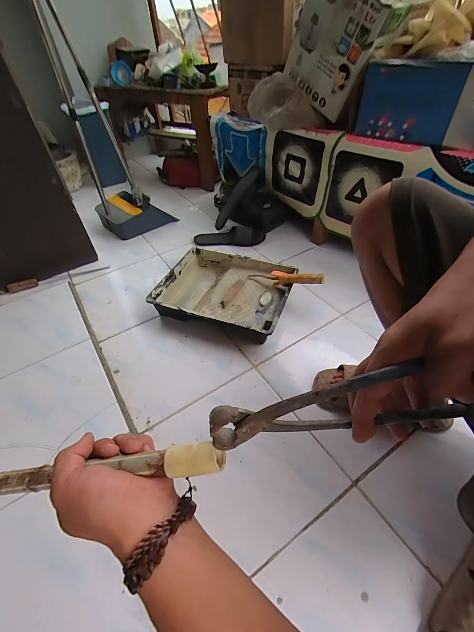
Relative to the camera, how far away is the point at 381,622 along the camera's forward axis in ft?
1.28

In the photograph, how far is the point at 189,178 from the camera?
1.62 m

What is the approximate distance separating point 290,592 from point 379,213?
54.8cm

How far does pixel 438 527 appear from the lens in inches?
17.77

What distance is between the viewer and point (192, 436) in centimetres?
57.1

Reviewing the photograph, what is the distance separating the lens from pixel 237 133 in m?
1.06

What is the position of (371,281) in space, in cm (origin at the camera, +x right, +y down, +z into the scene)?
(21.1, -5.4, 44.8)

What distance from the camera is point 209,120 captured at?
3.894 ft

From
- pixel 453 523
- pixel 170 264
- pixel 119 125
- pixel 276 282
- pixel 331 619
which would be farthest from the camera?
pixel 119 125

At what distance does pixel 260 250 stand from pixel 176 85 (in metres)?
0.87

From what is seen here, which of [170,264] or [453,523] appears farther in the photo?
[170,264]

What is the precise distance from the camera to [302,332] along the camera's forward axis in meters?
0.76

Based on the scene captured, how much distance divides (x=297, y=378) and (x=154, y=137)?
1.73 meters

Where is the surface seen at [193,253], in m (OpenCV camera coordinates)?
(-0.142, -0.206, 0.942)

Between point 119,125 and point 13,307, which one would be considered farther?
point 119,125

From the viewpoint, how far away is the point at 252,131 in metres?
1.04

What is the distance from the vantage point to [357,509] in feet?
1.56

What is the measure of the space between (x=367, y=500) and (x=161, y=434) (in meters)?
0.39

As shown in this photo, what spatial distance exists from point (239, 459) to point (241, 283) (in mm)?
480

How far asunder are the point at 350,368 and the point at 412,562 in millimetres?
320

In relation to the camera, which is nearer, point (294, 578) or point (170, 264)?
point (294, 578)

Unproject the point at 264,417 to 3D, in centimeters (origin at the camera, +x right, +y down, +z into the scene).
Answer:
(2.0, 7.6, 21.3)

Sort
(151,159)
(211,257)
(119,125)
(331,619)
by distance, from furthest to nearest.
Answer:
(151,159) > (119,125) > (211,257) > (331,619)
